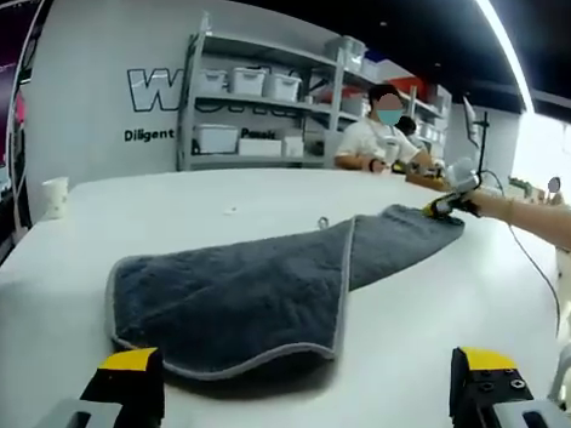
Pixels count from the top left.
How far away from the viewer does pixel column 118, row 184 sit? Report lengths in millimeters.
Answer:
743 mm.
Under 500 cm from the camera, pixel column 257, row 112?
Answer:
Yes.
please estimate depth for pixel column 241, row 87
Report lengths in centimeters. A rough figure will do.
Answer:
206 cm.
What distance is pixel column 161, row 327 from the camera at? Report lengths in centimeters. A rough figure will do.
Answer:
18 cm.
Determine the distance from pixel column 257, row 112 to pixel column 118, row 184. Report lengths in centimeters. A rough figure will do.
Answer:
238 cm.
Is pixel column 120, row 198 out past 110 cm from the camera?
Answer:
No.
